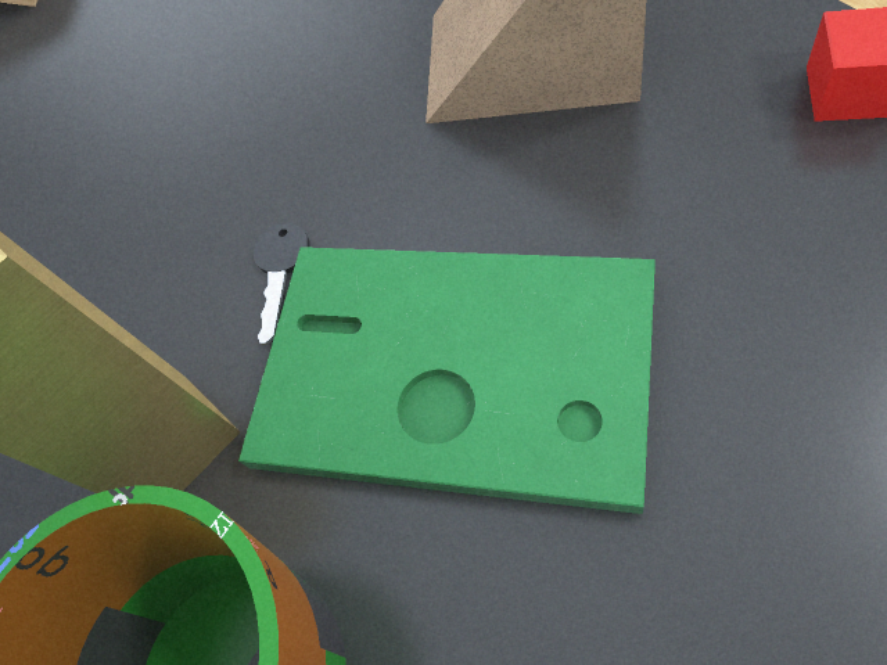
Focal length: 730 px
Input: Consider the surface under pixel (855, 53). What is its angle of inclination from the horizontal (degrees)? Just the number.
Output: 0
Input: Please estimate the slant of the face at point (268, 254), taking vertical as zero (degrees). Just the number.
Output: 90
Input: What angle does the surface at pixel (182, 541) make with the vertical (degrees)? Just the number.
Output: 6
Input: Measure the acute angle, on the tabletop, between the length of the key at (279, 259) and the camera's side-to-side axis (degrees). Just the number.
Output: 84
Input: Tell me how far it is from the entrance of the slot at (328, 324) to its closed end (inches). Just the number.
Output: 0.2
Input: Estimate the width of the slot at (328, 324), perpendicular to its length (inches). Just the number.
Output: 0.3
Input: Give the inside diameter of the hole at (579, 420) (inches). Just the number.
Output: 0.6
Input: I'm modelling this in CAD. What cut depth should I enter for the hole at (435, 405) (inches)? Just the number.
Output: 0.2
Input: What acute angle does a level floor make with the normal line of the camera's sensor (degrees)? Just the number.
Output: 61
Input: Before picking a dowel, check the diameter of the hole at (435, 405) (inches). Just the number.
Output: 1.1
